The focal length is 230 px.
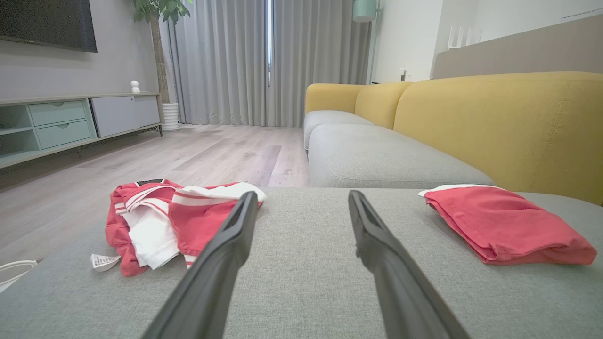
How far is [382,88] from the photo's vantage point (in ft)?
6.379

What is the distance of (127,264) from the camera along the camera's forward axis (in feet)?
0.800

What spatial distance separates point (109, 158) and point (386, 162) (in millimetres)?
2201

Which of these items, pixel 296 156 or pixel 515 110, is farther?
pixel 296 156

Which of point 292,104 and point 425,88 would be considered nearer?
point 425,88

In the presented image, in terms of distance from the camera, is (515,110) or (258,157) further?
(258,157)

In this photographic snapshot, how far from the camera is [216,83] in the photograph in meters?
3.554

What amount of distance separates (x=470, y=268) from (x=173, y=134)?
127.60 inches

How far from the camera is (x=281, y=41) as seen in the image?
132.82 inches

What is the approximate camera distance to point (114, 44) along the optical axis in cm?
234.4

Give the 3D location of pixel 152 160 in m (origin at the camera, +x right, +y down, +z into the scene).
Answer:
(-1.209, -0.157, 1.850)

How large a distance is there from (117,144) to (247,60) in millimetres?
2136

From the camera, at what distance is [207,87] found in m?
3.574

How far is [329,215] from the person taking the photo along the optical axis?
1.220 feet

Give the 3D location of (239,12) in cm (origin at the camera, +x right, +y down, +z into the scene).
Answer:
(-89.8, -241.2, 323.9)

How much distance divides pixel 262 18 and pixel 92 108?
2.569 meters

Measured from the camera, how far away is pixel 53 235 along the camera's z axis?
89.4cm

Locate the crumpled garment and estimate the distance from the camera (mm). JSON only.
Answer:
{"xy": [160, 217], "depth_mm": 276}
